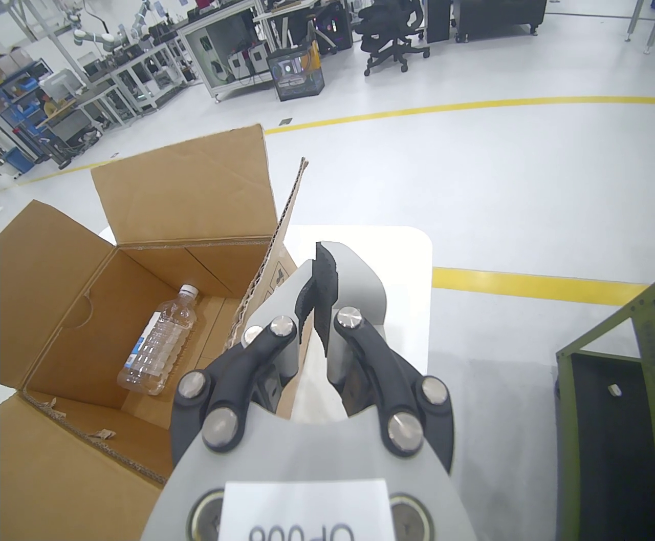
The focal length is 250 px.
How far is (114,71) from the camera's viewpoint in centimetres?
338.0

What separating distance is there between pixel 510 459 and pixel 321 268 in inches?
37.00

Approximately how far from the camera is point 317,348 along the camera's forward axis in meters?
0.366

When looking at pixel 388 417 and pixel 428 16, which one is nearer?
pixel 388 417

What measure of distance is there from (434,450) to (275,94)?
343.8 cm

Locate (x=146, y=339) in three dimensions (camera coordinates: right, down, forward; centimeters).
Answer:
(-26.5, 11.9, 38.1)

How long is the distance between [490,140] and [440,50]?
177.5 centimetres

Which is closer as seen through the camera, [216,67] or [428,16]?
[428,16]

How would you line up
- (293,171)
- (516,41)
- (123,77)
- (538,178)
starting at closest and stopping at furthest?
(538,178) → (293,171) → (516,41) → (123,77)

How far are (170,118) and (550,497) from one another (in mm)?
4816

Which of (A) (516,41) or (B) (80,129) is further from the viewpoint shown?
(B) (80,129)

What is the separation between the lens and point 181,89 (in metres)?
4.340

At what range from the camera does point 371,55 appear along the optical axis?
8.110ft

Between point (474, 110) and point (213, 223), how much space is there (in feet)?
6.744

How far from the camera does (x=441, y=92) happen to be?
6.111ft

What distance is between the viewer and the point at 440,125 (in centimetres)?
160.6

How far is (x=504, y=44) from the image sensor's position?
6.952ft

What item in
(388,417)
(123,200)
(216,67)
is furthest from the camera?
(216,67)

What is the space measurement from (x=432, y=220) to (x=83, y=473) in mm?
1311

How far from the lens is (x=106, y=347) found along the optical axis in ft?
1.256

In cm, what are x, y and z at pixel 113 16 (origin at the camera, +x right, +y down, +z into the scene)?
(-336.9, -416.3, 364.2)

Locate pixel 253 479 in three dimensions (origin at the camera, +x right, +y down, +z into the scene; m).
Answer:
(-0.013, 0.047, 0.052)

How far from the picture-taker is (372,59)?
8.118 feet
